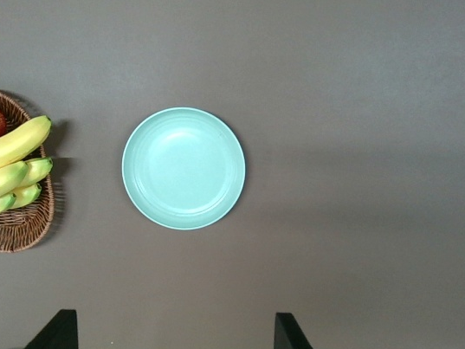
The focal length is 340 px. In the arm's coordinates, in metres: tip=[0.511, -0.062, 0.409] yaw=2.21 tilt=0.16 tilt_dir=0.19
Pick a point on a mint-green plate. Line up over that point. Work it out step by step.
Mint-green plate: pixel (182, 161)
Where the gripper would land: (208, 185)
Offset right in the image ≈ -0.042 m
Offset up in the image ≈ 0.041 m
Image right, in the arm's axes = (cos(yaw), sin(yaw)) = (cos(2.21), sin(2.21)) = (-0.597, 0.803)
Image up, in the arm's axes = (-sin(yaw), cos(yaw)) = (-0.803, -0.597)
Move = offset right × image right + offset up × image up = -0.042 × (-0.597, 0.803) + 0.041 × (-0.803, -0.597) = (-0.008, -0.058) m
Goal = tip + move = (0.511, -0.062) + (-0.008, -0.058) = (0.503, -0.120) m
Distance to move = √((-0.008)² + (-0.058)²) = 0.059 m
Lined up before moving (within 0.02 m)? 0.059 ≥ 0.02, so no
